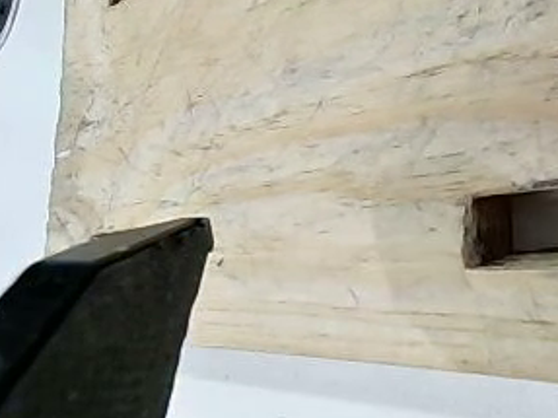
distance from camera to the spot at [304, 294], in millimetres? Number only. 141
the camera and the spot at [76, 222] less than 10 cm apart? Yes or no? No
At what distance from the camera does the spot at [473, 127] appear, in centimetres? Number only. 10.8
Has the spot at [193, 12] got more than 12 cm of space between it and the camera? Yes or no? Yes
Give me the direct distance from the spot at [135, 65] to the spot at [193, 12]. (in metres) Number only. 0.032
